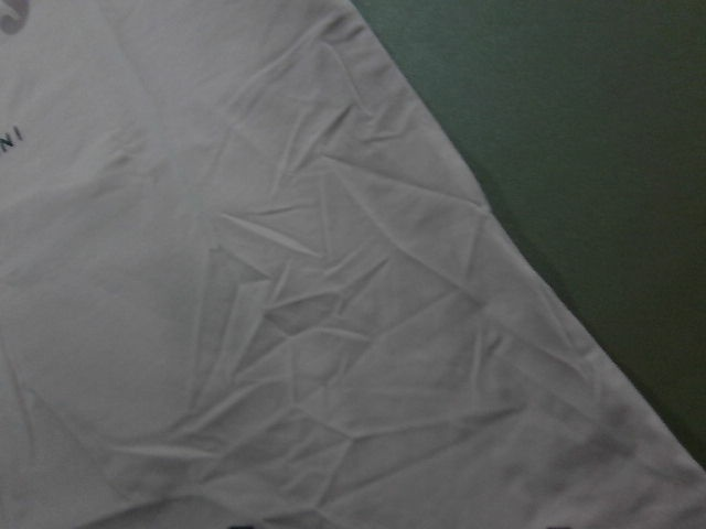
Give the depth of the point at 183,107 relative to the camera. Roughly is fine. 26 cm, roughly.
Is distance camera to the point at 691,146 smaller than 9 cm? No
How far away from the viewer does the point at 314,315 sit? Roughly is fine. It's about 22 cm away.
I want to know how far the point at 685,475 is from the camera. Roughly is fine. I'd say 18 cm.
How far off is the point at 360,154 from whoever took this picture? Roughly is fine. That's 23 cm.
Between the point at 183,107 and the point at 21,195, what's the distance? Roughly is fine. I'd say 10 cm.
